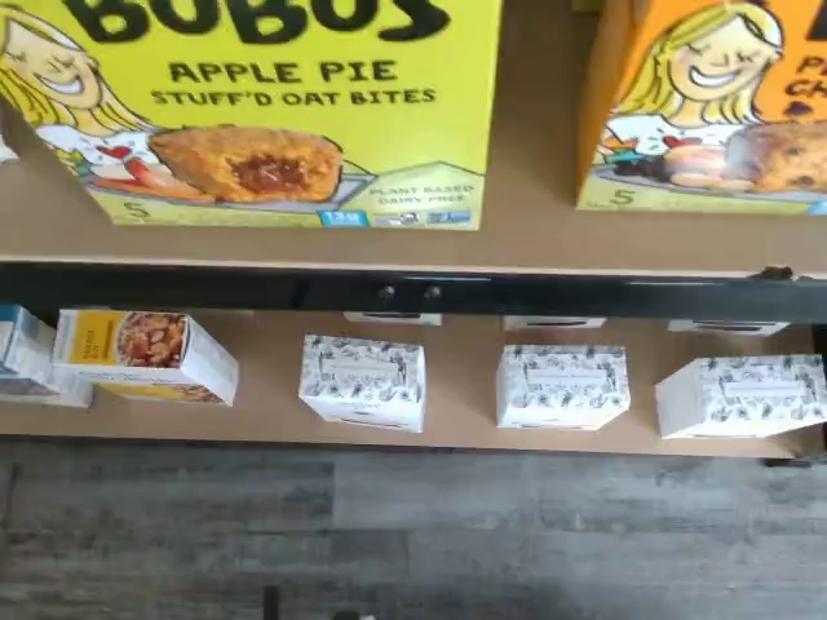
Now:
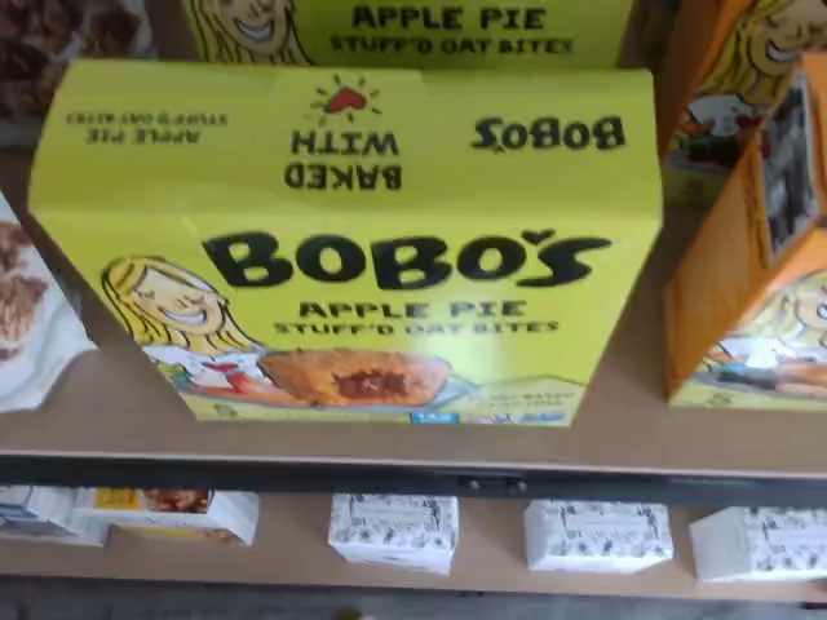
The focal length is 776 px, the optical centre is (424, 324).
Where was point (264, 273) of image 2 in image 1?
[122, 23]
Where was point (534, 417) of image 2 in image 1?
[441, 218]
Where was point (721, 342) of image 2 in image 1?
[609, 124]
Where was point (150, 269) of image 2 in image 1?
[12, 22]
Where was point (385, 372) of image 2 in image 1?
[278, 157]
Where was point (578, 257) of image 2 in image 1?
[431, 1]
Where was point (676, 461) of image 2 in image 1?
[580, 261]
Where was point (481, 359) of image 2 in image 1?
[369, 140]
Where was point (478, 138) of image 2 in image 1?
out of view
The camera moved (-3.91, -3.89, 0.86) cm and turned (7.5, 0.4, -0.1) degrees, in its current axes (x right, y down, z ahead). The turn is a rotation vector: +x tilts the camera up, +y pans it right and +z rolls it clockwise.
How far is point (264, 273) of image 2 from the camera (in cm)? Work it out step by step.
Match in image 1: (122, 23)
Lens distortion: small
Without the rotation = (122, 23) rotated by (-7.5, -0.4, 0.1) degrees = (129, 134)
Disparity in y = 134 - 273 = -139 px
Pixels from centre = 134 - 324 = -190 px
Depth = (focal length × move down - pixels from centre × move ahead) / disparity = (776 × (-3.89) - (-190) × 0.86) / (-139) = (-3018.64 - (-163.4)) / (-139) = -2855.24 / (-139) = 20.5 cm
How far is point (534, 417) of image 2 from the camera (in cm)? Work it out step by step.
Match in image 1: (441, 218)
Lens distortion: small
Without the rotation = (441, 218) rotated by (-7.5, -0.4, 0.1) degrees = (436, 320)
Disparity in x = 436 - 534 = -98 px
Pixels from centre = 436 - 424 = 12 px
Depth = (focal length × move right - pixels from centre × move ahead) / disparity = (776 × (-3.91) - 12 × 0.86) / (-98) = (-3034.16 - 10.32) / (-98) = -3044.48 / (-98) = 31.1 cm
